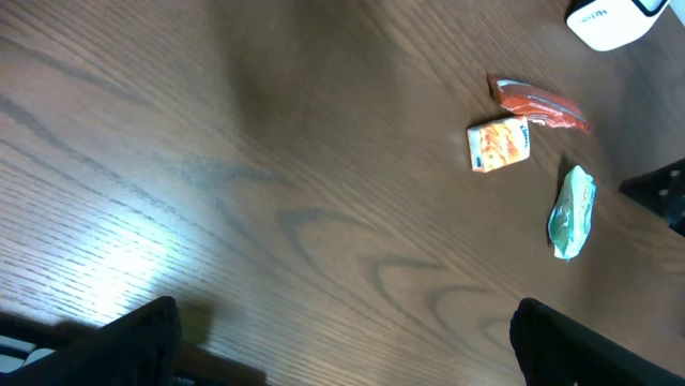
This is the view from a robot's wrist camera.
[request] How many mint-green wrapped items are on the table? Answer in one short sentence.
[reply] There is one mint-green wrapped item.
[request] Could you tell me how far apart the spot at 584,59 and the pack near 571,212 really are?
[reply] about 21.6 cm
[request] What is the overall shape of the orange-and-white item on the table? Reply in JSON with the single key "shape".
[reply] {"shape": "rectangular"}
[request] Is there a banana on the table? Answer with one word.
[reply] No
